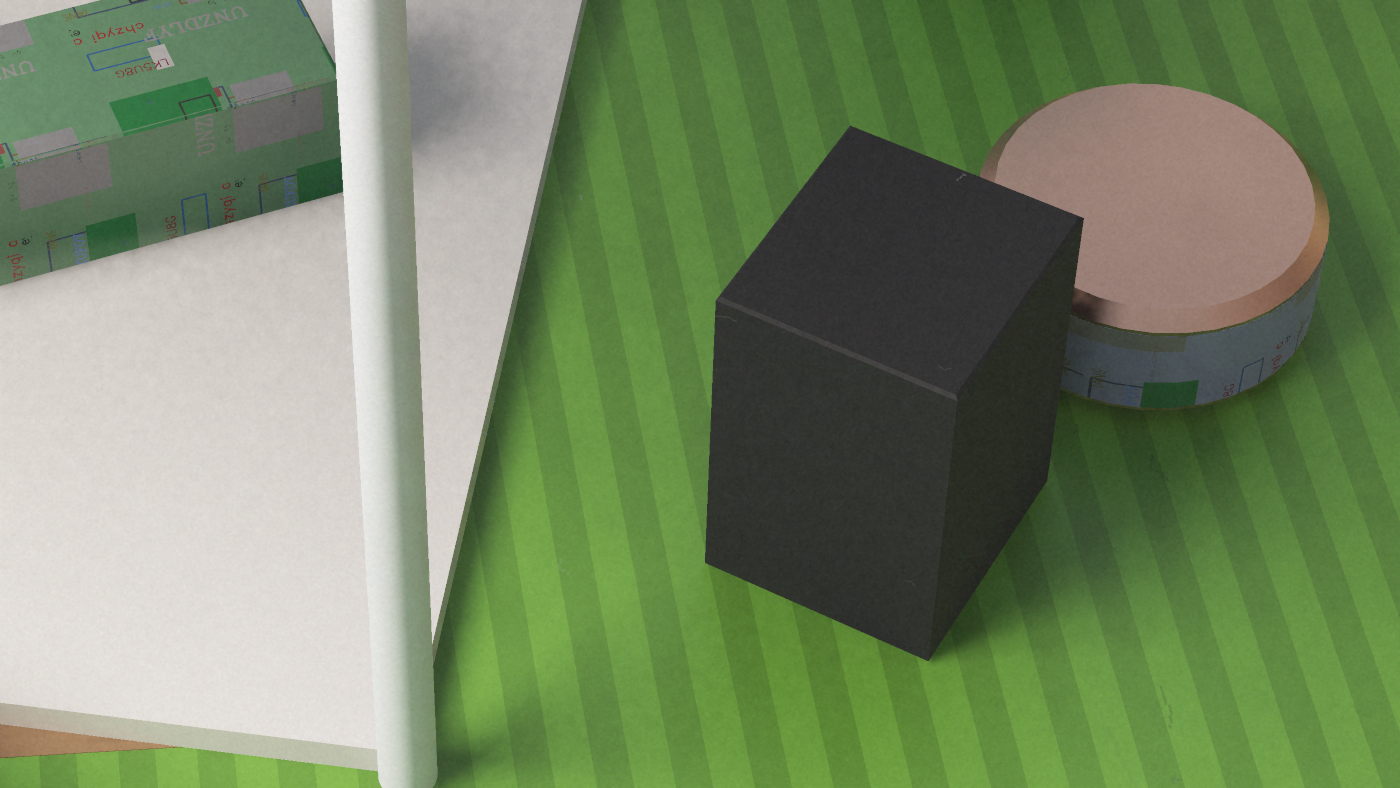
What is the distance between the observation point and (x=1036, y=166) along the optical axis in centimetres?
93.8

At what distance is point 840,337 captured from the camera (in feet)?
2.70

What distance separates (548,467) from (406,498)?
14.2 cm

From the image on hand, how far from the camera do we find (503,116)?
3.228 feet

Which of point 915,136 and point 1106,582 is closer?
point 1106,582

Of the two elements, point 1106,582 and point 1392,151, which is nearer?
point 1106,582

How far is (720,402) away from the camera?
2.801ft

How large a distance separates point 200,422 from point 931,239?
0.18 m

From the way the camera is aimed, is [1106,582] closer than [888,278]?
No

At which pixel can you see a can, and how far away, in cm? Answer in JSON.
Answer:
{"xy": [1173, 240], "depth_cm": 92.3}

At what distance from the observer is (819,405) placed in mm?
837

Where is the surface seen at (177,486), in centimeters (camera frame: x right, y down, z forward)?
(-12.1, 2.1, 89.8)

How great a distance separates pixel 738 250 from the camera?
0.97m

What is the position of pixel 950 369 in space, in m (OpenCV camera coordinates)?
(0.053, -0.005, 0.818)

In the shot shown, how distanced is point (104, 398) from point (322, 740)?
115 mm

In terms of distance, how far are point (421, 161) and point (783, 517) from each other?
0.16 meters

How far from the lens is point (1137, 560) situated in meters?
0.90

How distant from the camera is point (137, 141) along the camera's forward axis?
923 mm
